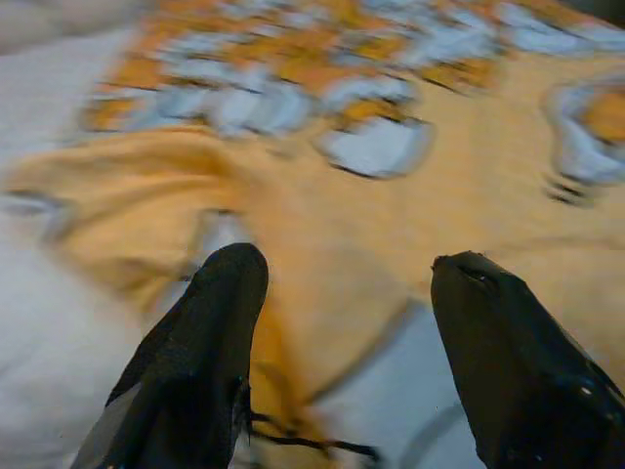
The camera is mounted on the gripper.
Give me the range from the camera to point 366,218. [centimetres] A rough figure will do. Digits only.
38

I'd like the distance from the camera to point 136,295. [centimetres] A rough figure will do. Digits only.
32

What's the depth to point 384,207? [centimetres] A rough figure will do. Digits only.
38

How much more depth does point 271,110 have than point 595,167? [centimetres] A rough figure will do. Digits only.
16

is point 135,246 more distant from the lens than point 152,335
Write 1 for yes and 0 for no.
1

